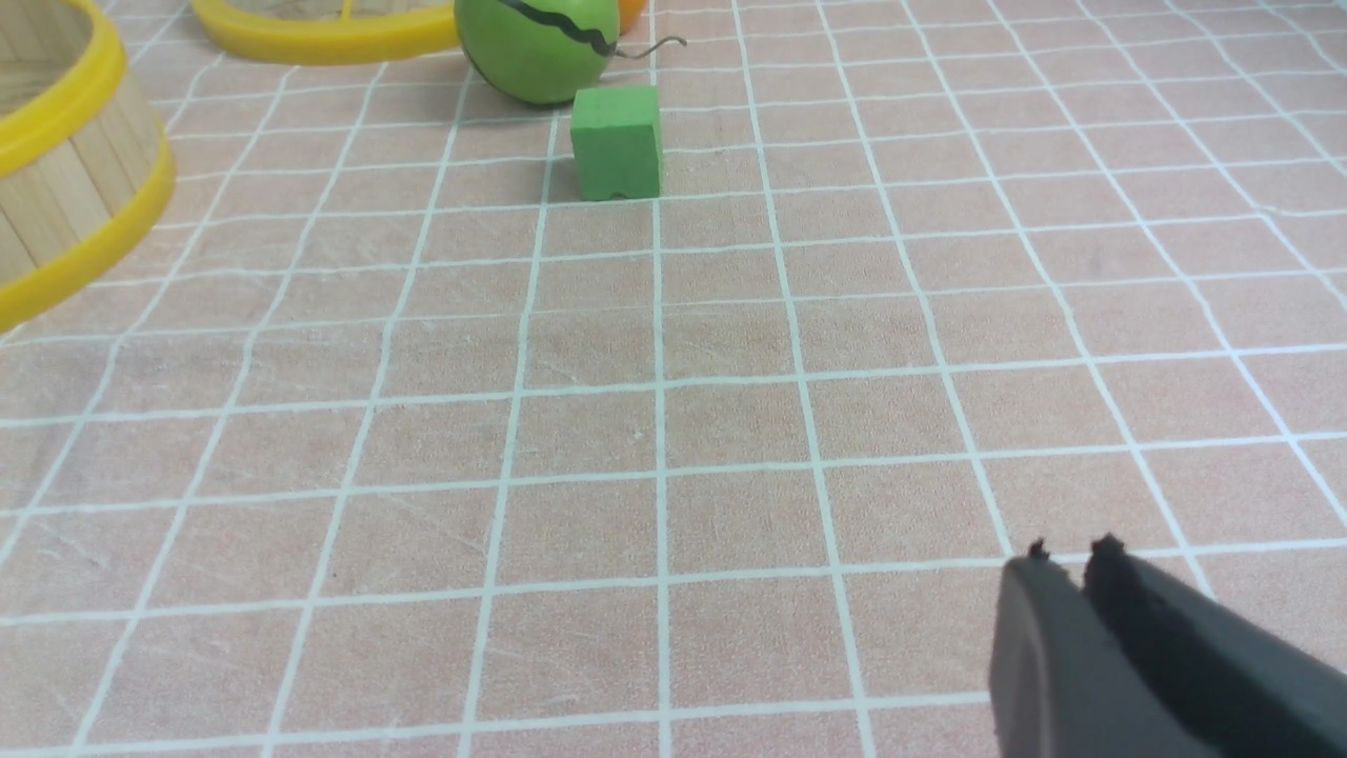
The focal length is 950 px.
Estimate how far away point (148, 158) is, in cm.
40.6
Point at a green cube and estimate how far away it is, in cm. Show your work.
Position in the image: (616, 142)
Edge pixels: (613, 87), (619, 199)
Size in pixels = √((619 − 613)² + (199 − 87)²) = 112 px
Actual size ≈ 4.5 cm
Depth = focal length × actual size / size in pixels = 950 × 4.5 / 112 = 38.2 cm
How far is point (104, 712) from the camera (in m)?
0.24
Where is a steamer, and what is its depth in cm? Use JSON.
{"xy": [73, 201], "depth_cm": 36.5}
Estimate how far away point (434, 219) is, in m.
0.40
